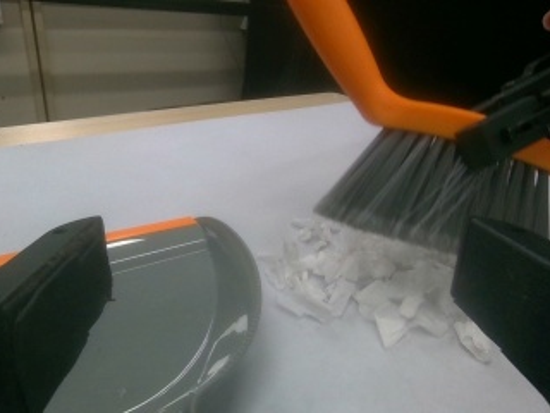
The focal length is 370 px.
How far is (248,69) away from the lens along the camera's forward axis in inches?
63.64

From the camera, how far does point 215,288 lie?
227 mm

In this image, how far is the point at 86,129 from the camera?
42.6 cm

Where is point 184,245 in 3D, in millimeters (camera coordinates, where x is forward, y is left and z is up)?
(252, 62, -27)

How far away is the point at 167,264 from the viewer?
23.5 centimetres

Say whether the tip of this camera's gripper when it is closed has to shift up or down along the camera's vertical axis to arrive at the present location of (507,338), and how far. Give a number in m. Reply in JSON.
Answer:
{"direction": "down", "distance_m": 0.019}

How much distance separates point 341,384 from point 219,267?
100 mm

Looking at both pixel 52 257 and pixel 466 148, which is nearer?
pixel 52 257

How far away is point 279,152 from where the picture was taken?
1.380 ft

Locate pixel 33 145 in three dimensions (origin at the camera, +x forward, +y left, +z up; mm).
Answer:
(336, 230, 58)

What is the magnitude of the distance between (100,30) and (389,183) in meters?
1.430

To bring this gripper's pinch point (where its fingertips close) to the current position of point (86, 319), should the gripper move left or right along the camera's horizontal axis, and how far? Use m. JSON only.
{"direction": "left", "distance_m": 0.039}

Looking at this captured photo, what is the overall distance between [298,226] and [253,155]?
0.421 ft

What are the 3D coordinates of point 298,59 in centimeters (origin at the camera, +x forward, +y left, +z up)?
(148.4, -8.9, 58.1)

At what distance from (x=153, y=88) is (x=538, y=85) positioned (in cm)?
154.2

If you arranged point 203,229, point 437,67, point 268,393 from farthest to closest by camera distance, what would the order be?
1. point 437,67
2. point 203,229
3. point 268,393

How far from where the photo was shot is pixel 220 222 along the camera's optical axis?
0.836 feet

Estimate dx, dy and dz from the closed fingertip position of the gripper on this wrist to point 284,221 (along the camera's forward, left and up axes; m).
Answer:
(0.193, -0.007, -0.004)

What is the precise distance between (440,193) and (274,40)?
1.455 m

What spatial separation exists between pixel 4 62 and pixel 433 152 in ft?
4.566

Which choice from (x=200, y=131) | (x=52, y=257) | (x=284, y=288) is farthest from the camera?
(x=200, y=131)

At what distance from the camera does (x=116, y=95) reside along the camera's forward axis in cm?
144.9

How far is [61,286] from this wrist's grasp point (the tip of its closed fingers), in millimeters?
63

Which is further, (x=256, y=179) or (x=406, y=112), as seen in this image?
(x=256, y=179)

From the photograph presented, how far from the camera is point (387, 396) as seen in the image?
191mm

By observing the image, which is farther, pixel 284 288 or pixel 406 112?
pixel 284 288

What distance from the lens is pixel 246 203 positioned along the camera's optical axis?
1.043 feet
